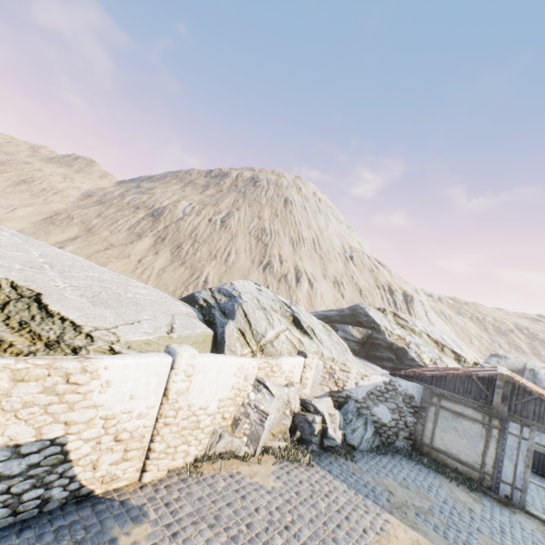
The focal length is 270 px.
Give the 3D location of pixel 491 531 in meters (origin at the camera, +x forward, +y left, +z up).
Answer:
(8.18, -6.58, -7.78)

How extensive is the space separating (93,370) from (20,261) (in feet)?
19.8

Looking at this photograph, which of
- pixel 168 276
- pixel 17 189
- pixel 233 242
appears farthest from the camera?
pixel 17 189

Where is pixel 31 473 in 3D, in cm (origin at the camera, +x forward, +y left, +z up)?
(508, 449, -376)

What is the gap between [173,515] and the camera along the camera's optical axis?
5.96 metres

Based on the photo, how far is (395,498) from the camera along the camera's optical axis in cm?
861

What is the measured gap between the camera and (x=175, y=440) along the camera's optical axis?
7375 millimetres

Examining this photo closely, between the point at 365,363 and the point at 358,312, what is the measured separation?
6.39 metres

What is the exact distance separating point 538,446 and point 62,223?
205 feet

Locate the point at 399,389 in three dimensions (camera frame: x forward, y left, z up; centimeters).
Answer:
(1241, -580, -533)

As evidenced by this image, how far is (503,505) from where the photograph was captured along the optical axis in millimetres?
9844

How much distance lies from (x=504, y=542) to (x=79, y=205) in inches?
2944

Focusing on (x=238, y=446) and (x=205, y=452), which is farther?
(x=238, y=446)

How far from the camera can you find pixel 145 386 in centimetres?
653

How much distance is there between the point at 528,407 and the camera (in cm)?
1024

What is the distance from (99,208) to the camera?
56156 millimetres

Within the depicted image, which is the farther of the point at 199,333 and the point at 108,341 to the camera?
the point at 199,333

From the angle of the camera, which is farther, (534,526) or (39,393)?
(534,526)

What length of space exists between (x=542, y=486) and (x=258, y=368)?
1421 centimetres

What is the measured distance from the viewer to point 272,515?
666 cm

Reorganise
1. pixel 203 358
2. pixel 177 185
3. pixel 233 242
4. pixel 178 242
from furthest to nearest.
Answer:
pixel 177 185 → pixel 233 242 → pixel 178 242 → pixel 203 358

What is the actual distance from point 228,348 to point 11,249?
27.2ft

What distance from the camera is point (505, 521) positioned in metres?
8.88
